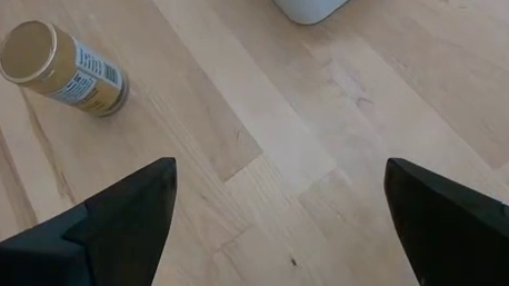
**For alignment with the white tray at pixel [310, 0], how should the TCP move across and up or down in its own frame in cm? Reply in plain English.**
4.4 centimetres to the right and 3.5 centimetres up to line up with the white tray at pixel [310, 0].

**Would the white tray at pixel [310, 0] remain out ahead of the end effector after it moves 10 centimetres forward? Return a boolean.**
true

